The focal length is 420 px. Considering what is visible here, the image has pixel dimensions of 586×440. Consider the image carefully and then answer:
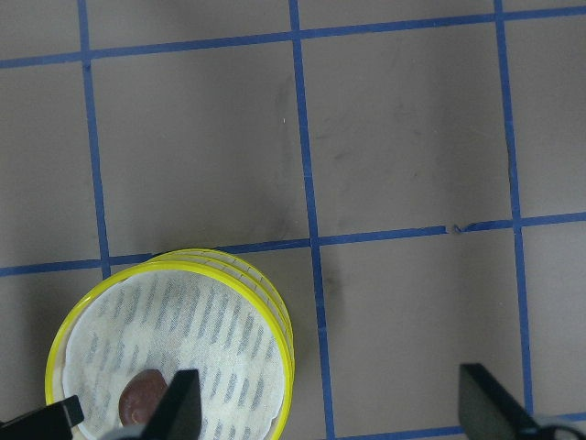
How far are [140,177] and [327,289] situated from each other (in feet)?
0.834

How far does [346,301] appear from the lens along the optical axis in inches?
19.65

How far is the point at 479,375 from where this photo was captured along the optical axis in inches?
5.30

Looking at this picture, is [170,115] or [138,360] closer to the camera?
[138,360]

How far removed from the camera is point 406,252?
0.498 metres

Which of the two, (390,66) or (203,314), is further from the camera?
(390,66)

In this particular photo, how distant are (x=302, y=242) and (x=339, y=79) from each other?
0.194 metres

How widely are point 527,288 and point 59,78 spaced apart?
23.67 inches

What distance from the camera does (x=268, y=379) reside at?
1.345 feet

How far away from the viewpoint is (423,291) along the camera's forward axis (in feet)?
1.640

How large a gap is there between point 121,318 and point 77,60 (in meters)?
0.302

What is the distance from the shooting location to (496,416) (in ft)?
0.387

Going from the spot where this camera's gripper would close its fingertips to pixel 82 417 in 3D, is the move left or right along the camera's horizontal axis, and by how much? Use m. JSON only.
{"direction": "left", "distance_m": 0.177}

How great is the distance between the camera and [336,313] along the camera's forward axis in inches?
19.67

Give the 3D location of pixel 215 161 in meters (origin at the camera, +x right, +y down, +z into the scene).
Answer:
(-0.096, -0.064, 0.493)

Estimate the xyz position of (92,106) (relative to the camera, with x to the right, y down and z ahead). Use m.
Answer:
(-0.239, -0.128, 0.489)

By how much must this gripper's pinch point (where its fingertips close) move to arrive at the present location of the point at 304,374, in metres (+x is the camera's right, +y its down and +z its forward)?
(-0.004, 0.126, 0.342)

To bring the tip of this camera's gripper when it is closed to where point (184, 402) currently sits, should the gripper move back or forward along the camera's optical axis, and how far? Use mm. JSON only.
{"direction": "back", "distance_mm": 34}

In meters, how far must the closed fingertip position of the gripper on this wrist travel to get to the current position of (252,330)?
0.260

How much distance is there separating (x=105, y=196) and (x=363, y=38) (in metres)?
0.350

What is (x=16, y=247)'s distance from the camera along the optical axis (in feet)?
1.618

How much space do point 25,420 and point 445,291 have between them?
42.0 cm

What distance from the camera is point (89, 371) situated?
407mm

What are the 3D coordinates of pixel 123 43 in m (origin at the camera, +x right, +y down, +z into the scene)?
(-0.202, -0.200, 0.487)

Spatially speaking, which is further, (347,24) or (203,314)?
(347,24)
